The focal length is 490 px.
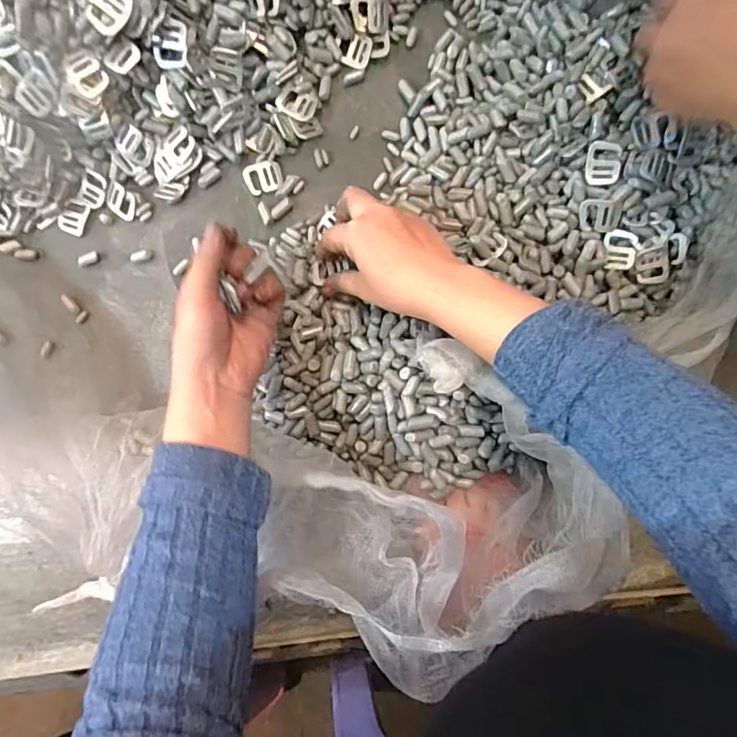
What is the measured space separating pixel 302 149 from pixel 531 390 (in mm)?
305

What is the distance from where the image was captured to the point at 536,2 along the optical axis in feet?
1.348

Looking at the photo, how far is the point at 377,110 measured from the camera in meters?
0.436

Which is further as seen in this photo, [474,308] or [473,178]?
[473,178]

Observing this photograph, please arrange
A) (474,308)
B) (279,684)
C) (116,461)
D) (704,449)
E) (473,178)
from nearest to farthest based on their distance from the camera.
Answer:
(704,449), (474,308), (116,461), (473,178), (279,684)

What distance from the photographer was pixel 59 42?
379 millimetres

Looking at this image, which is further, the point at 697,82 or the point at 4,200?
the point at 4,200

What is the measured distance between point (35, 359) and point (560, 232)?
490mm

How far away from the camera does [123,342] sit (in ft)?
1.507

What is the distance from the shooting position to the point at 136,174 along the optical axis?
0.443 metres

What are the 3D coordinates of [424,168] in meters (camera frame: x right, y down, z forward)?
(0.049, -0.175, 0.429)

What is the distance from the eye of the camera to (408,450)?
0.400 meters

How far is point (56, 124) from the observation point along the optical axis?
41.2 cm

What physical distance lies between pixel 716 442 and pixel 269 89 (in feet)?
1.357

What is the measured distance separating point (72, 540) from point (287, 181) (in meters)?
0.348

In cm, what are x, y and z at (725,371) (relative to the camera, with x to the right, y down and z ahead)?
(33.1, 0.3, 45.5)

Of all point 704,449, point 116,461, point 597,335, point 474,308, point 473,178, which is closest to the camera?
point 704,449

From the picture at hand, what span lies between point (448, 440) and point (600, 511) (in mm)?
121

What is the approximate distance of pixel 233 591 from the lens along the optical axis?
0.294 metres

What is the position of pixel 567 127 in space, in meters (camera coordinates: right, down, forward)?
(0.162, -0.196, 0.399)

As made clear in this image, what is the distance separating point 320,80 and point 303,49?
2.6cm

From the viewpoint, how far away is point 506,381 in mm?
299

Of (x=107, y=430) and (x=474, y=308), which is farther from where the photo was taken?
(x=107, y=430)
